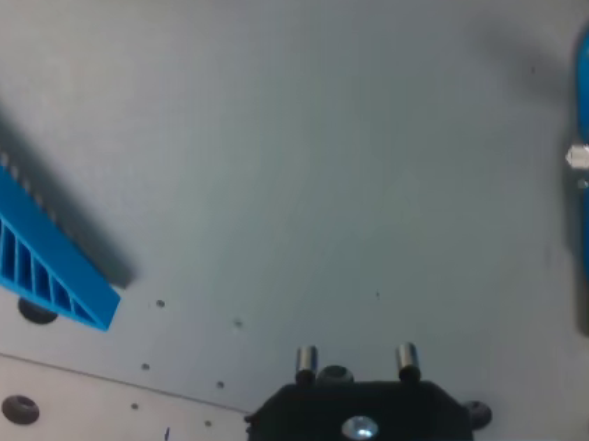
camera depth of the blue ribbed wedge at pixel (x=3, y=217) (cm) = 34
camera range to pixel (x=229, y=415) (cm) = 41
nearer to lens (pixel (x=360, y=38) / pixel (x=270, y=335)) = pixel (x=360, y=38)
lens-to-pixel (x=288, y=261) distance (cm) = 38
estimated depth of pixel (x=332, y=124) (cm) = 35
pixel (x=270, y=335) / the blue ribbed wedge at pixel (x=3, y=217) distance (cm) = 13
